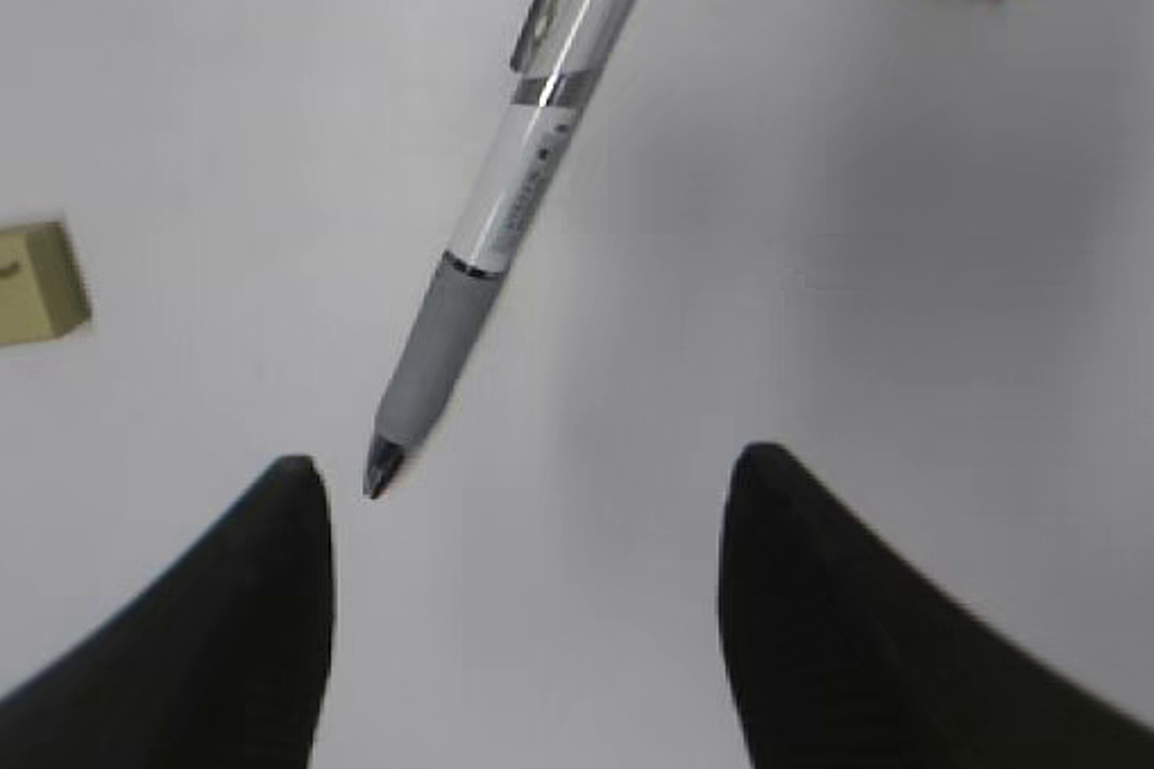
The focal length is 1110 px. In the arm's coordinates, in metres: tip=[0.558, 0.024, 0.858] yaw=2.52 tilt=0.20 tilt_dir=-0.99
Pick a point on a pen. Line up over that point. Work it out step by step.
Pen: pixel (522, 196)
Spot straight below the gripper: (612, 266)
Offset right in the picture ≈ -0.016 m
Offset up in the picture ≈ 0.013 m
Picture right, in the arm's axes = (cos(yaw), sin(yaw)) = (cos(2.52), sin(2.52)) = (-0.813, 0.582)
Picture up, in the arm's axes = (-sin(yaw), cos(yaw)) = (-0.582, -0.813)
Move = offset right × picture right + offset up × picture up = -0.016 × (-0.813, 0.582) + 0.013 × (-0.582, -0.813) = (0.005, -0.020) m
Target = tip + move = (0.558, 0.024) + (0.005, -0.020) = (0.563, 0.004) m
Length of the move = √(0.005² + (-0.020)²) = 0.021 m
Lined up to begin with (within 0.02 m)? 0.021 ≥ 0.02, so no
